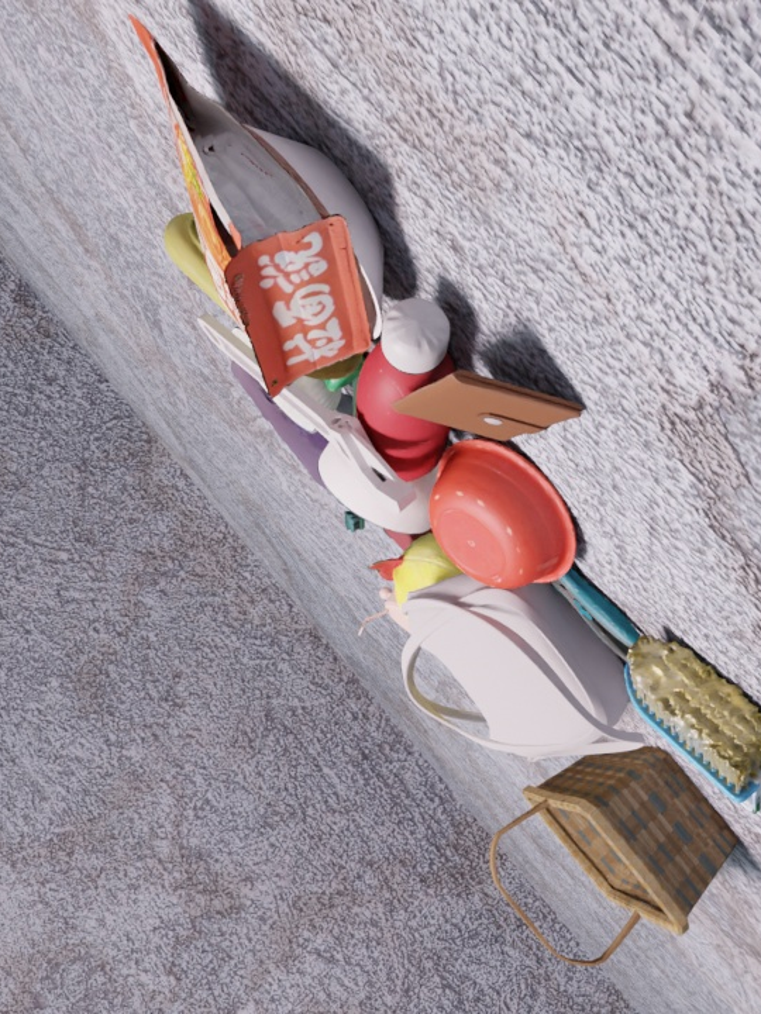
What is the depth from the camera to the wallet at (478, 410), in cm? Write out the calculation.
Edges: (395, 404), (582, 411)
True span parallel to the image plane ≈ 11.8 cm
Span in pixels = √((582 − 395)² + (411 − 404)²) = 187 px
Focal length ≈ 1290 px
Distance = focal length × true span ÷ span in pixels = 1290 × 11.8 ÷ 187 = 81.4 cm
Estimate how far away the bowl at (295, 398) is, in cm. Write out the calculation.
Edges: (231, 326), (343, 414)
True span parallel to the image plane ≈ 12.9 cm
Span in pixels = √((343 − 231)² + (414 − 326)²) = 142 px
Distance = focal length × true span ÷ span in pixels = 1290 × 12.9 ÷ 142 = 117.2 cm
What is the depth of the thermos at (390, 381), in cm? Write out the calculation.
Edges: (418, 298), (406, 481)
True span parallel to the image plane ≈ 13.2 cm
Span in pixels = √((418 − 406)² + (481 − 298)²) = 183 px
Distance = focal length × true span ÷ span in pixels = 1290 × 13.2 ÷ 183 = 93.0 cm
